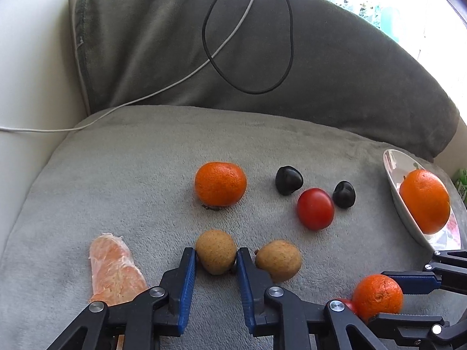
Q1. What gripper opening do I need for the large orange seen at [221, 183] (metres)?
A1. 0.036 metres

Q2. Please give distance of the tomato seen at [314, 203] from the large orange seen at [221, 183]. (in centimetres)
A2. 7.0 centimetres

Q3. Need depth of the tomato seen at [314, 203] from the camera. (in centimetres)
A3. 13.6 centimetres

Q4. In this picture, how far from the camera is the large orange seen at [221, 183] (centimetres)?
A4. 13.2 centimetres

